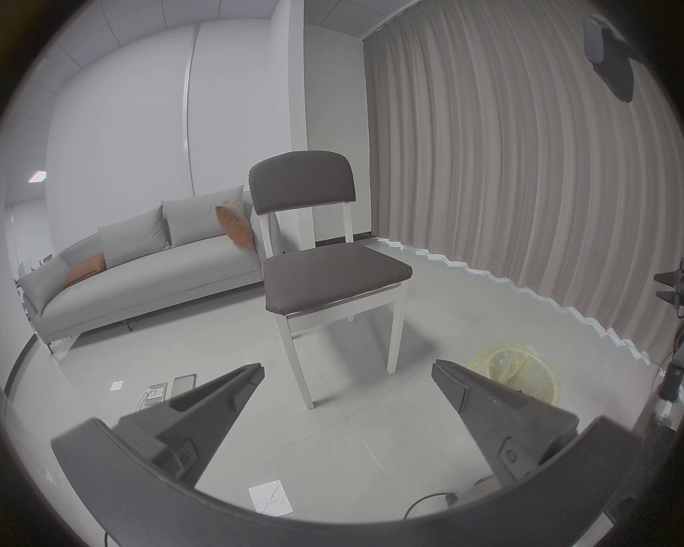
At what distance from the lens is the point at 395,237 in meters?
2.156

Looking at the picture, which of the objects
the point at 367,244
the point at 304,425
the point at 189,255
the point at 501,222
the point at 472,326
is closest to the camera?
the point at 304,425

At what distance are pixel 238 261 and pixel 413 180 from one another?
1.777 m

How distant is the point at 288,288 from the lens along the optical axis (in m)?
0.414

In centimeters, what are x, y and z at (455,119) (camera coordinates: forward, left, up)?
(112.1, -97.6, 133.3)

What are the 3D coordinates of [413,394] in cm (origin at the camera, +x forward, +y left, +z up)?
(56.3, -25.8, -42.5)

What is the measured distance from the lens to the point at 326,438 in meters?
0.446

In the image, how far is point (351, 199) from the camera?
27.89 inches

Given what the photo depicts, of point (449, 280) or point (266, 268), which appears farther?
point (449, 280)

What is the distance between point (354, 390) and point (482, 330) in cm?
72.0

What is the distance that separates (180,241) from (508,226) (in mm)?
2567

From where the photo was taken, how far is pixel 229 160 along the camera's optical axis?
1410 mm

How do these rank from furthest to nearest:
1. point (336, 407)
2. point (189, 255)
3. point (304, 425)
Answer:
1. point (189, 255)
2. point (336, 407)
3. point (304, 425)

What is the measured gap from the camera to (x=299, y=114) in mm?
980

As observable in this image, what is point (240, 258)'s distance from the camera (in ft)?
3.450

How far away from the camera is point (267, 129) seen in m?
1.325

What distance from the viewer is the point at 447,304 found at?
3.378 ft

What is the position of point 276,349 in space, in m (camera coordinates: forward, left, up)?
(0.803, 0.303, -0.347)

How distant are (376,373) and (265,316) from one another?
71.3 cm

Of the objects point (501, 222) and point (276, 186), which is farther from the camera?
point (501, 222)

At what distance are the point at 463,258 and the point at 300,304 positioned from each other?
1.682 meters

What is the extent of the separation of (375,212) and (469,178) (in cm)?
127.5

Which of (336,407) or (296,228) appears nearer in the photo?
(336,407)
